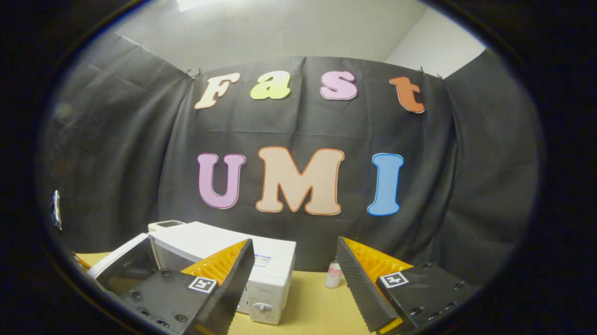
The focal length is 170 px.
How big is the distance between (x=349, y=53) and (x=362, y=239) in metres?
1.720

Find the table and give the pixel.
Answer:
(317, 312)

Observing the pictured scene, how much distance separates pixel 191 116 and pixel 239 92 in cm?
32.8

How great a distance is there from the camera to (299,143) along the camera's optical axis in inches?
26.73

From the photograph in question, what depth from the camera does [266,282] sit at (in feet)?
0.813

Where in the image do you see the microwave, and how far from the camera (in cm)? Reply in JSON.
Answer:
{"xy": [274, 262], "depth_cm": 34.3}

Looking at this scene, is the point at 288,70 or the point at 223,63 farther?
the point at 223,63

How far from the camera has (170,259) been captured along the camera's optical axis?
0.318 meters

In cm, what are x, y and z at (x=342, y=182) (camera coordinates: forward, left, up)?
(64.6, -17.7, -6.8)

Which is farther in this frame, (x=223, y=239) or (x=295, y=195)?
(x=295, y=195)

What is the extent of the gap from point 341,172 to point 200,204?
690 mm

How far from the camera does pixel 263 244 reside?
457 millimetres

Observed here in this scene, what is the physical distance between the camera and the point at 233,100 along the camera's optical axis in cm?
74.2

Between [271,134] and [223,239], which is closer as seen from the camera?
[223,239]

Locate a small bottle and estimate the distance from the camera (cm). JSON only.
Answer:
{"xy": [332, 274], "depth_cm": 49.0}

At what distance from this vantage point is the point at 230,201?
0.689 meters

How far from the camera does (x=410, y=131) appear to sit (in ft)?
2.036

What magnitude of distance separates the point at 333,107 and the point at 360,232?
62.9cm

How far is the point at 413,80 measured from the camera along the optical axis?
24.62 inches

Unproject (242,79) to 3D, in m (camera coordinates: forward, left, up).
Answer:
(0.753, 0.302, 0.560)
